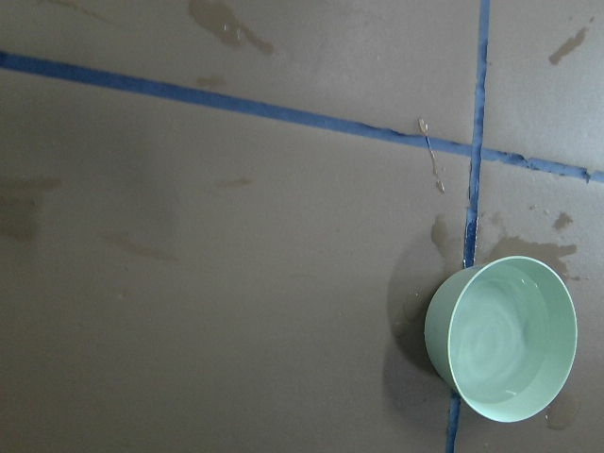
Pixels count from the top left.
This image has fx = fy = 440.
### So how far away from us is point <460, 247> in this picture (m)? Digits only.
0.355

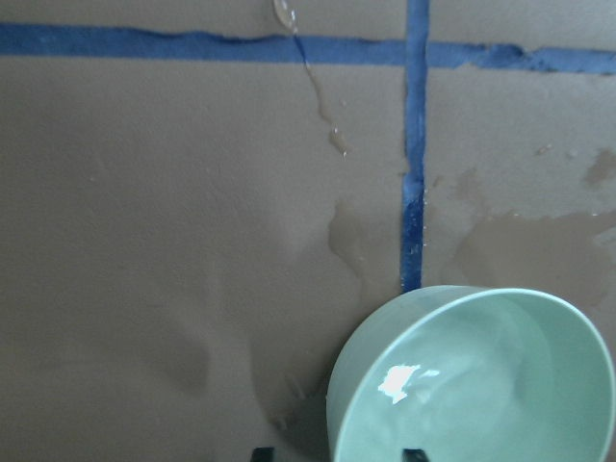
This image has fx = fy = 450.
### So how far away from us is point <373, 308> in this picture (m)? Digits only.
0.192

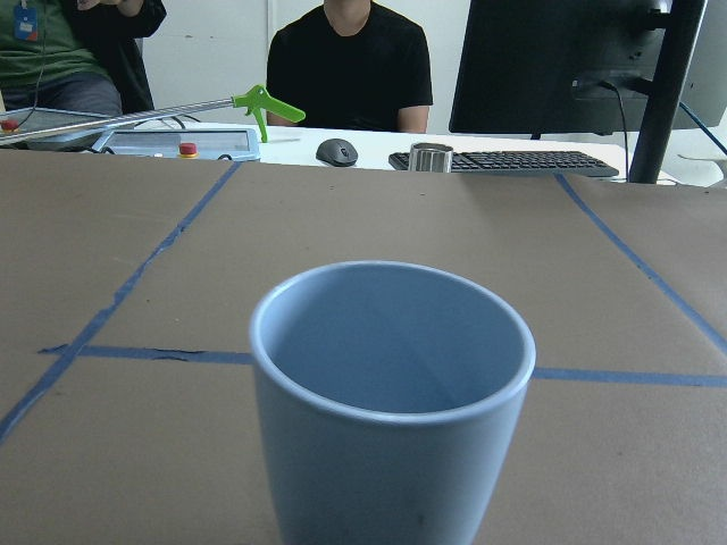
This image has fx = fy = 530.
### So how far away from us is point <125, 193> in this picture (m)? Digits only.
0.539

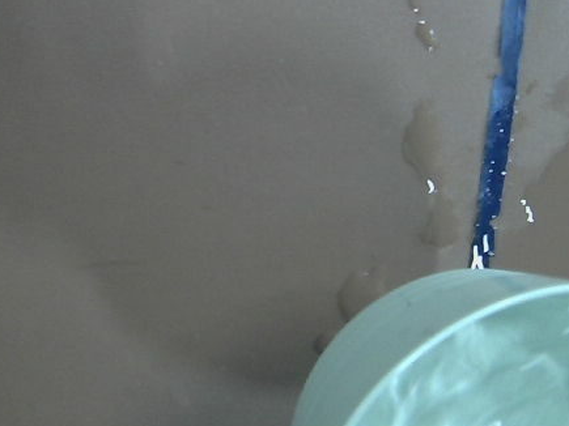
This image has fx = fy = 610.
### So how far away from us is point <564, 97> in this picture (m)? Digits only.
0.228

